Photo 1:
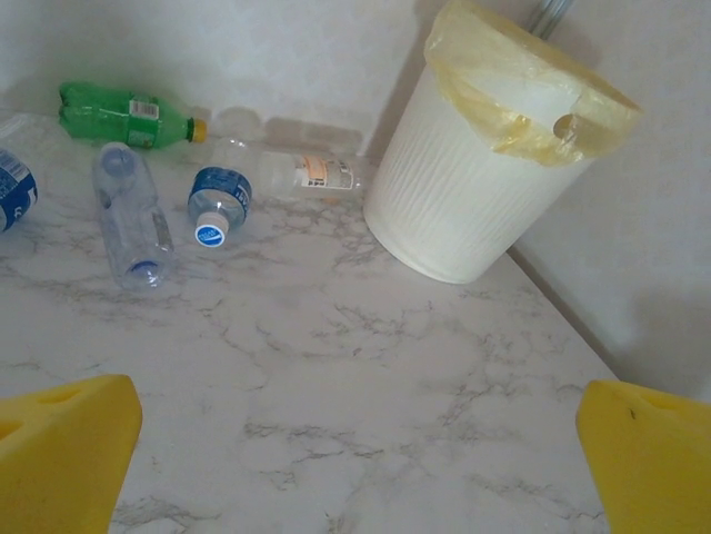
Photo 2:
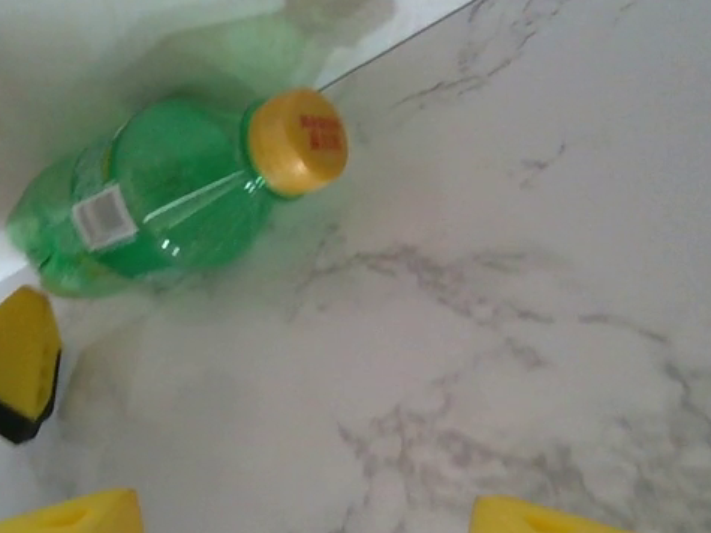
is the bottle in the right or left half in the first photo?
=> left
